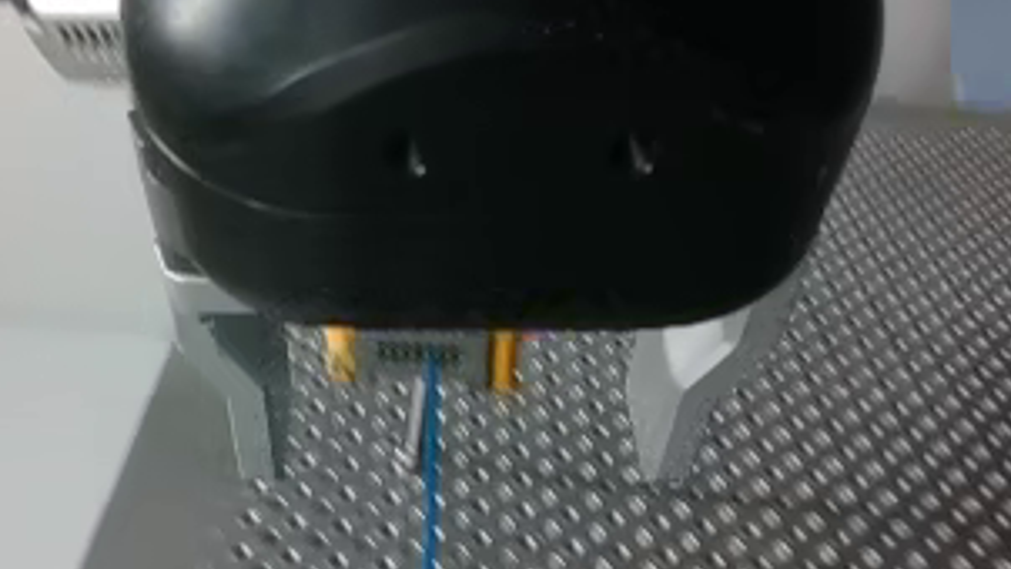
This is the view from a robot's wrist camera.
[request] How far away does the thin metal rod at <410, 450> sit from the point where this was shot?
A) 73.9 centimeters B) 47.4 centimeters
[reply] B
